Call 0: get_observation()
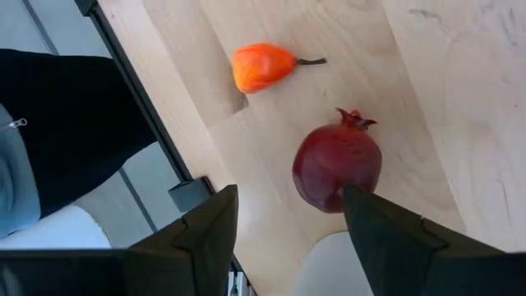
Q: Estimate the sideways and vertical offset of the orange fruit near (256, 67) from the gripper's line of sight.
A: Left: 14 millimetres; up: 48 millimetres.
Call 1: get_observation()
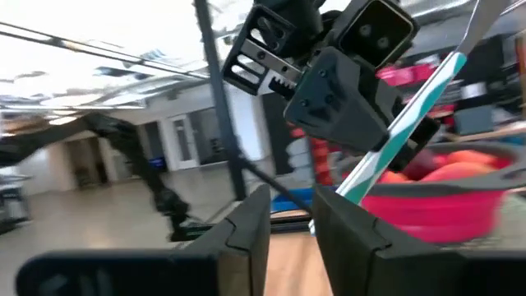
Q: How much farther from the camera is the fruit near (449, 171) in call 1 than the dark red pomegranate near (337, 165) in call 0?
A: 155 millimetres.
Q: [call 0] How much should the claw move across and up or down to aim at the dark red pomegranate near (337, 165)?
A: Right: 23 millimetres; up: 6 millimetres.
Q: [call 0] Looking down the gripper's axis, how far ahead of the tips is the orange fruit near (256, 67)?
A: Approximately 48 millimetres.
